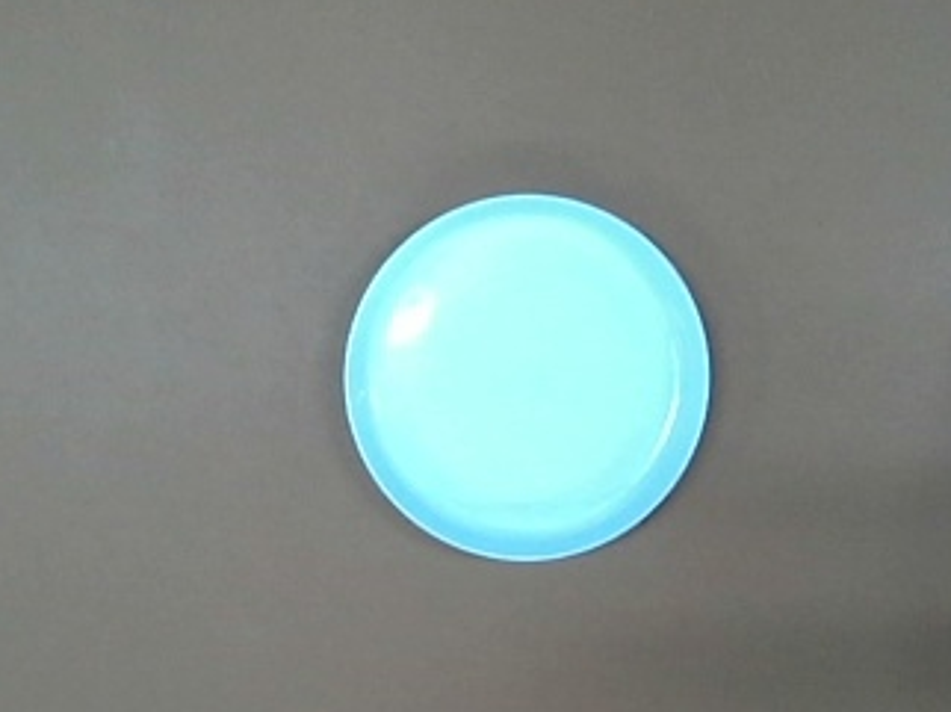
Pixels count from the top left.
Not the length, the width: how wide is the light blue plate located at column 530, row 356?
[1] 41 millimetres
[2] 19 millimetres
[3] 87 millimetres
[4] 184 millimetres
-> 4
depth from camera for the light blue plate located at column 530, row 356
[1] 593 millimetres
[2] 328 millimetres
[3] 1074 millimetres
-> 1
